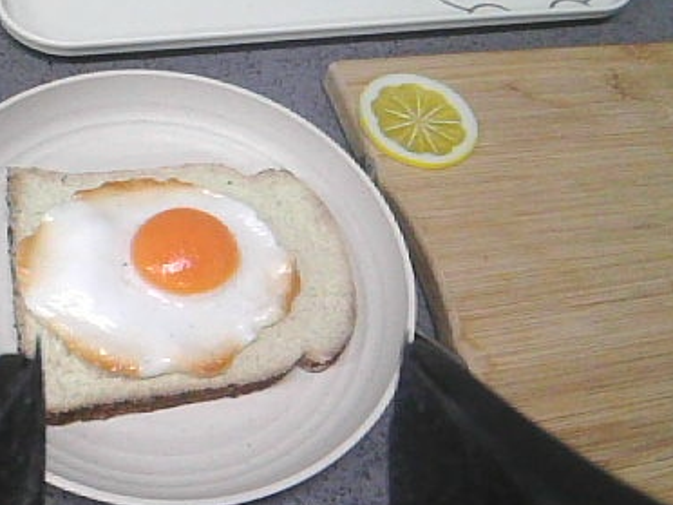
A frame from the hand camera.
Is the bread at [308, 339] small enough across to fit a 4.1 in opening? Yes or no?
No

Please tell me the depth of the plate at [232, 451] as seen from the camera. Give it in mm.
320 mm

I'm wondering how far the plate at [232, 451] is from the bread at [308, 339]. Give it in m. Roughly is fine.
0.05 m

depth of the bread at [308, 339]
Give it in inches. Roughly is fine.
13 in

